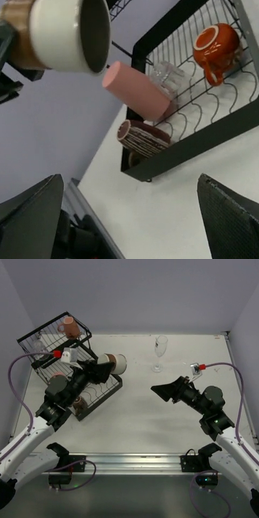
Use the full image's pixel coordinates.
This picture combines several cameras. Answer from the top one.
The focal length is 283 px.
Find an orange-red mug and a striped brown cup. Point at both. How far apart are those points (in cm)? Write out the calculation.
Orange-red mug: at (217, 44), depth ≈ 45.5 cm
Striped brown cup: at (144, 137), depth ≈ 49.4 cm
Difference in the image plane ≈ 18.9 cm
Depth difference = 49.4 - 45.5 = 3.9 cm
Straight-line distance = √(difference in the image plane² + depth difference²) = √(18.9² + 3.9²) = 19.3 cm
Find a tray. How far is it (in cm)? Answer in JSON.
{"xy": [255, 112], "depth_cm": 38.0}
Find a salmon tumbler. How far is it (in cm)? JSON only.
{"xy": [137, 91], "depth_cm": 55.6}
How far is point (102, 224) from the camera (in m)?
0.635
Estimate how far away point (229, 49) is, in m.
0.457
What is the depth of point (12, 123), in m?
0.739
